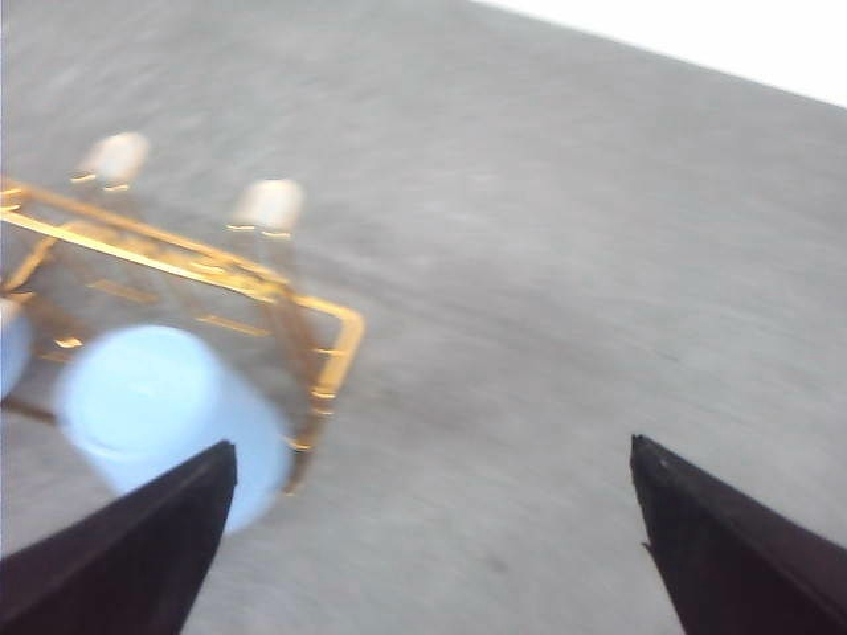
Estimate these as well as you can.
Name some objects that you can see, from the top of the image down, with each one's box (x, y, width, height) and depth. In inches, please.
1. gold wire rack: [0, 177, 364, 316]; 15.8 in
2. light blue cylinder: [56, 325, 235, 208]; 9.2 in

